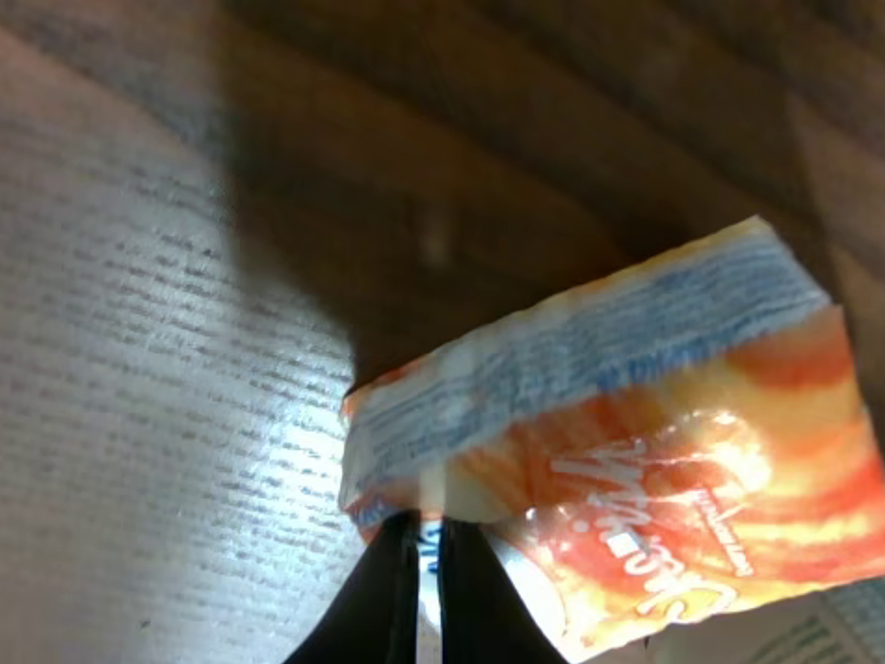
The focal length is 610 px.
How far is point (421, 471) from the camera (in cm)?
8.4
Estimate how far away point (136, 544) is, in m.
0.119
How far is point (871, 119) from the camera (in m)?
0.096
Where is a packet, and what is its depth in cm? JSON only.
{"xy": [634, 426], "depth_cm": 7.8}
